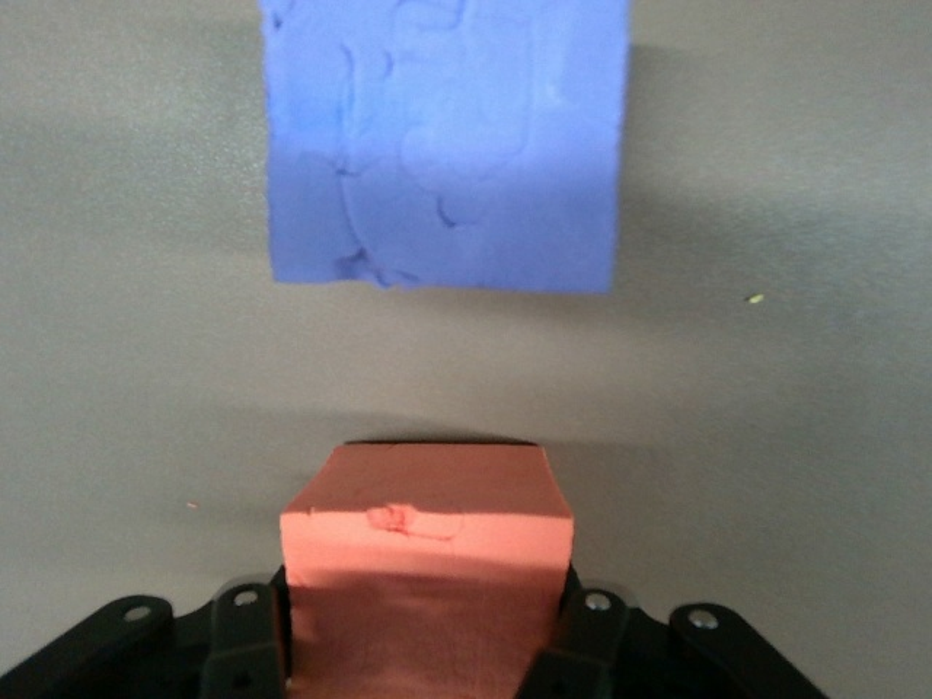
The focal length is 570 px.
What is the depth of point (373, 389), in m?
0.170
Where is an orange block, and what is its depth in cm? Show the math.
Location: (428, 549)
Endpoints: (287, 571), (565, 571)
Size in the image = 565 − 287 = 278 px
Actual size ≈ 5.9 cm
Depth = focal length × actual size / size in the image = 570 × 5.9 / 278 = 12.1 cm
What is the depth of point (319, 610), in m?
0.119
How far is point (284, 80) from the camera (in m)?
0.093
